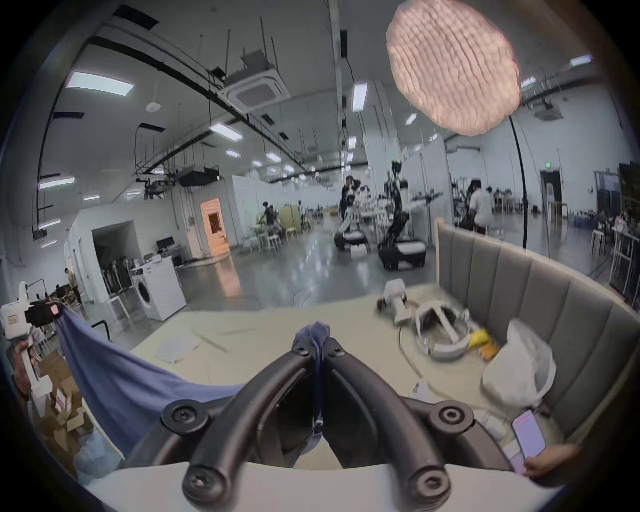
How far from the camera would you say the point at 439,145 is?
2008mm

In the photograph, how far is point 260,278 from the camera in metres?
3.421

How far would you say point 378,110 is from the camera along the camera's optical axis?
4891mm

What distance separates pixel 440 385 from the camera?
42.6 centimetres

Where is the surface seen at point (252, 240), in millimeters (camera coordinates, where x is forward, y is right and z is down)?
(6933, -2583, -608)

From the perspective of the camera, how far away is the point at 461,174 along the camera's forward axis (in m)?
7.415

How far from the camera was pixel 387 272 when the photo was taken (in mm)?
2621

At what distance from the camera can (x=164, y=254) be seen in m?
5.845

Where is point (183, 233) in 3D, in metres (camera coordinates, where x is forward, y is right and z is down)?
(6.635, -5.756, -0.982)

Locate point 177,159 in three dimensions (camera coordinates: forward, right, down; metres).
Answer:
(5.888, -6.104, -4.164)

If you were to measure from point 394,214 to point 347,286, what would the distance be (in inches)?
48.69

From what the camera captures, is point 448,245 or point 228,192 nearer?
point 448,245

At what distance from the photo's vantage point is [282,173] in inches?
294.37

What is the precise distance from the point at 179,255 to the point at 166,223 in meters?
1.510

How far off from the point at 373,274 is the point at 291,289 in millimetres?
1209

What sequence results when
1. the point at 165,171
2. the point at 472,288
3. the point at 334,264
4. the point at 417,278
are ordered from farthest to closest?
1. the point at 165,171
2. the point at 334,264
3. the point at 417,278
4. the point at 472,288

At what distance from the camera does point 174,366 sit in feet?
2.145

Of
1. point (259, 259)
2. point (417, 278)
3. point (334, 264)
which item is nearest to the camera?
point (417, 278)

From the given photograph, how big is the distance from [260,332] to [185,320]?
2.372 feet

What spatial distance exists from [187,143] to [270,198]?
4.108 metres

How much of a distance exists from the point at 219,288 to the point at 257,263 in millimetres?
1462

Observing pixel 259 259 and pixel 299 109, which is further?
pixel 299 109

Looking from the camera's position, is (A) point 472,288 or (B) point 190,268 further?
(B) point 190,268
